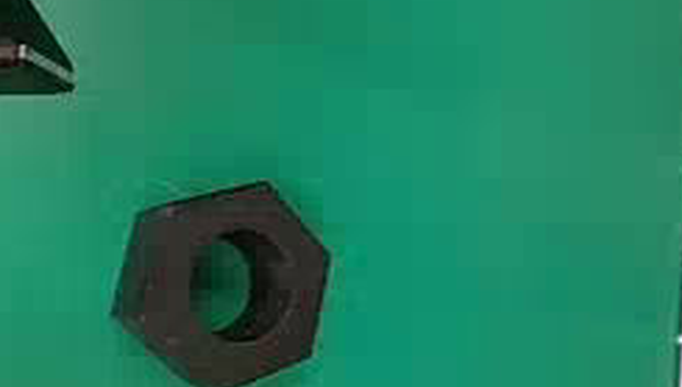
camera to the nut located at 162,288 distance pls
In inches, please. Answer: 9.7 inches or so.
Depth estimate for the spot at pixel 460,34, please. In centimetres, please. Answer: Roughly 42.1 centimetres from the viewpoint.
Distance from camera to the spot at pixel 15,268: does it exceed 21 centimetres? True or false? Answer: True.
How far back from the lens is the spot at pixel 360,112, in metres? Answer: Its depth is about 0.370 metres.
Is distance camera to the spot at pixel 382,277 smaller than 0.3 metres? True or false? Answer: False.
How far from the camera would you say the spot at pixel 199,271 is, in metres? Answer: Maybe 0.307 metres.
